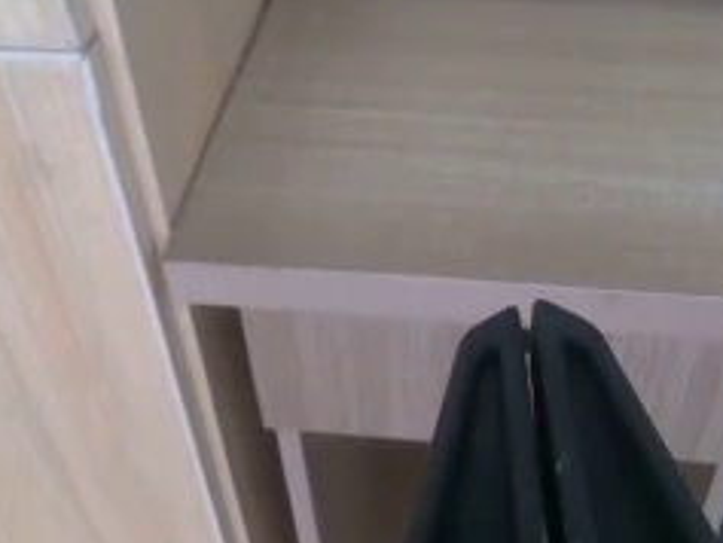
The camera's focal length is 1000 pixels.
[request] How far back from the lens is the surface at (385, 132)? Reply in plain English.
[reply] Depth: 0.533 meters.
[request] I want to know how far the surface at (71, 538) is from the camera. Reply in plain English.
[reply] It's roughly 0.632 meters from the lens.
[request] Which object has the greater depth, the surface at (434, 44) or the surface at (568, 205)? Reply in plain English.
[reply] The surface at (434, 44), it's more distant.
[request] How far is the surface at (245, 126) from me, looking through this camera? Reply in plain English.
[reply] I'd say 0.541 meters.
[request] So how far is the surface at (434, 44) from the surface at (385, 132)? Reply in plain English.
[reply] approx 0.087 meters
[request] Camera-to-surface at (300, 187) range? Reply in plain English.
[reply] 0.504 meters.
